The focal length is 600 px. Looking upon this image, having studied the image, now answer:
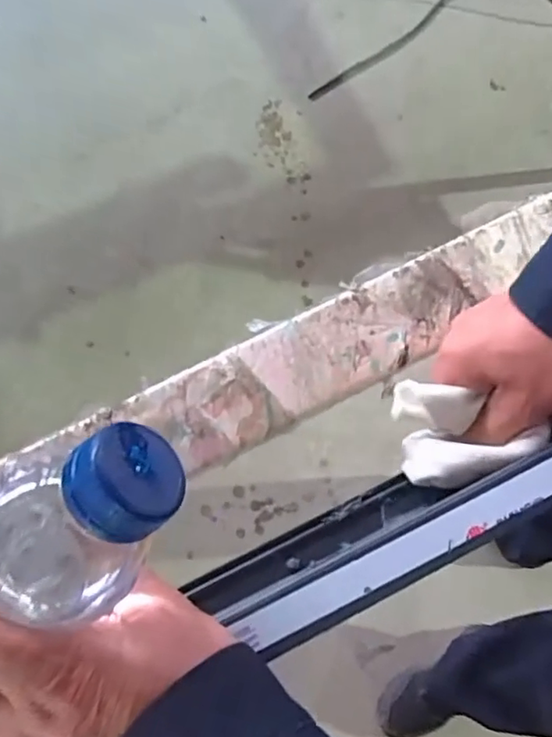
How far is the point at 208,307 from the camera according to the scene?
127.2cm

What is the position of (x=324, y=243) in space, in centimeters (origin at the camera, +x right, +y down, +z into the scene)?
(10.5, -27.0, 129.0)

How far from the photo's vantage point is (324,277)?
126.8 centimetres

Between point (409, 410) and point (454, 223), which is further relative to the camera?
point (454, 223)

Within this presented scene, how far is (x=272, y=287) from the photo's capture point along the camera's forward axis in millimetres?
1271

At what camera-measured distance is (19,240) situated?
124.6 centimetres

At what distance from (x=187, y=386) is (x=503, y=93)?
4.587ft

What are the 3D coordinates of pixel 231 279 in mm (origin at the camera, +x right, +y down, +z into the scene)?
(-95, -190, 1274)

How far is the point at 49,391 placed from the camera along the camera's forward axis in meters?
1.20

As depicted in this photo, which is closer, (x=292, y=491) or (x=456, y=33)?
(x=292, y=491)

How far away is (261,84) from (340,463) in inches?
36.85

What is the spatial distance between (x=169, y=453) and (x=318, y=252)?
3.624 ft

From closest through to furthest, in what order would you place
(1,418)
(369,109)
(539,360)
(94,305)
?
(539,360) → (1,418) → (94,305) → (369,109)

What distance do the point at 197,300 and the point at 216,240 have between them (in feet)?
0.44

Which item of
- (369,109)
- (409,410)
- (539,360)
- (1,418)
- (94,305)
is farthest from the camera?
(369,109)

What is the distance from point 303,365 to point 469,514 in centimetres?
14.5

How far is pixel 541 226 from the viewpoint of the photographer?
0.42 meters

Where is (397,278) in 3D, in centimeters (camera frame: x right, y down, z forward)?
(8.3, -6.1, 40.8)

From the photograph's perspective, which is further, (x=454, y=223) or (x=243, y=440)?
(x=454, y=223)

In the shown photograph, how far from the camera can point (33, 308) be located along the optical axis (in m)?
1.27

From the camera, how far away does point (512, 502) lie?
29.3 cm

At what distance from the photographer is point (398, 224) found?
132.4 centimetres

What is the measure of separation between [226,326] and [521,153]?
0.80 metres
